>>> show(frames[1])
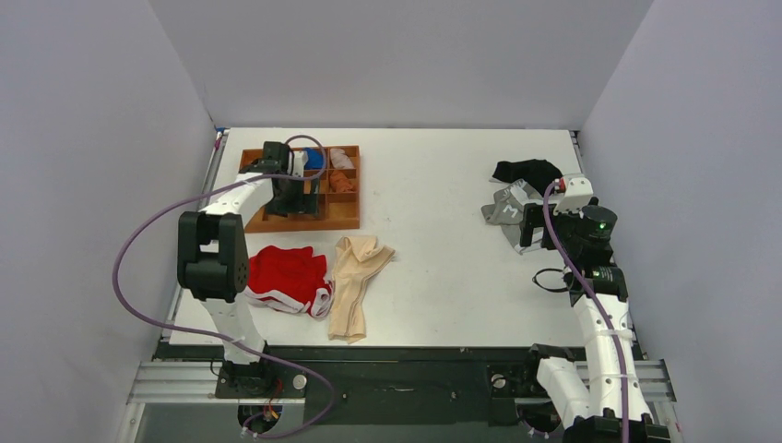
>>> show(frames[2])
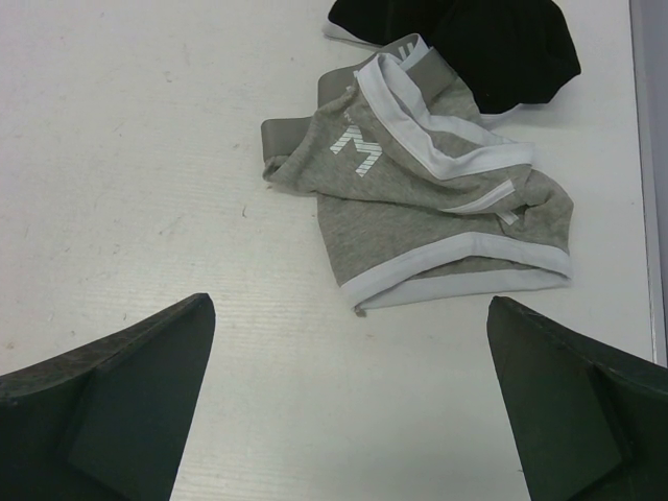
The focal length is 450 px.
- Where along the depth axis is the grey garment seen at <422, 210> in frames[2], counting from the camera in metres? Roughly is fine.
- It's 0.35 metres away.
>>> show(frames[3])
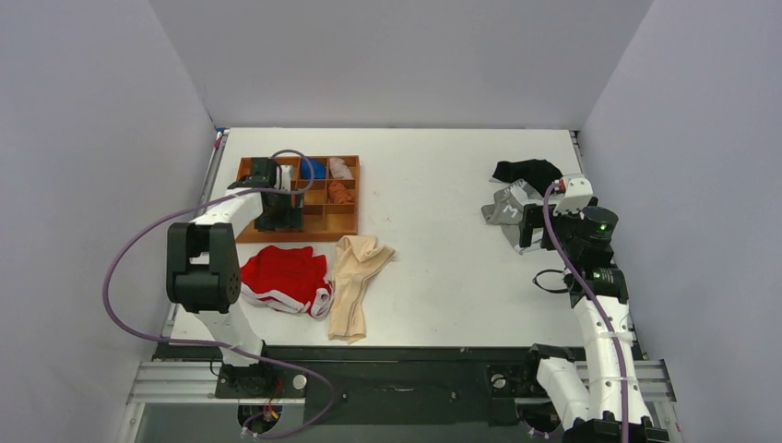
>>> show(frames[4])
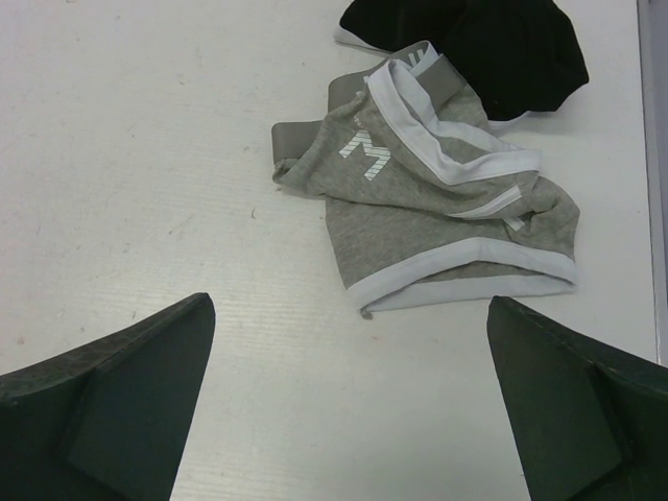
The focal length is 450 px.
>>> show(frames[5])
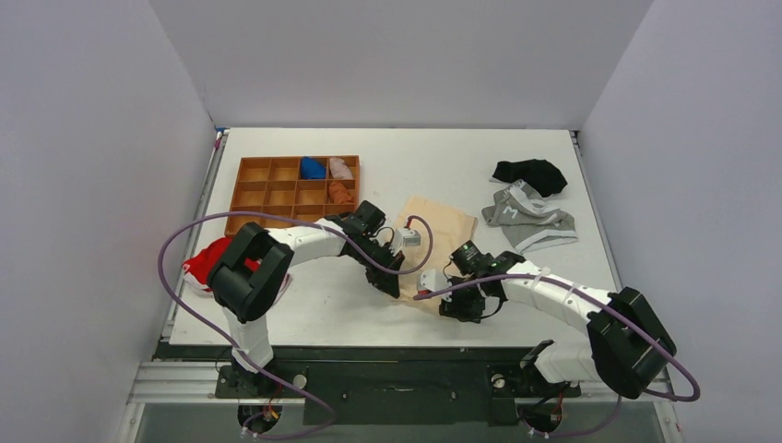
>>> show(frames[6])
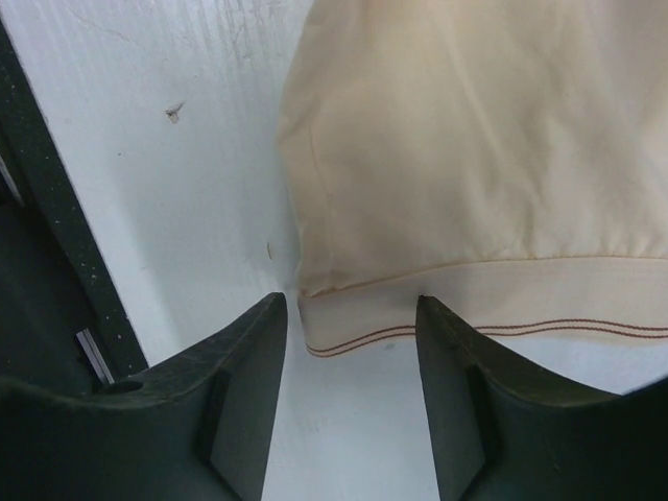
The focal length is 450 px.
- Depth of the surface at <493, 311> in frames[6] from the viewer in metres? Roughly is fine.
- Looks like 0.16 metres.
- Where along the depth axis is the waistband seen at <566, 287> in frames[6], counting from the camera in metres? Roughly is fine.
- It's 0.15 metres away.
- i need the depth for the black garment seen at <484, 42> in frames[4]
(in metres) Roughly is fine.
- The camera is 0.34 metres from the black garment seen at <484, 42> in frames[4].
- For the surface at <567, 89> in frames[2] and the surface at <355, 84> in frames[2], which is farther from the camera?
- It would be the surface at <567, 89> in frames[2].
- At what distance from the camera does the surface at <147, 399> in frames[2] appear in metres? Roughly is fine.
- I'd say 0.10 metres.
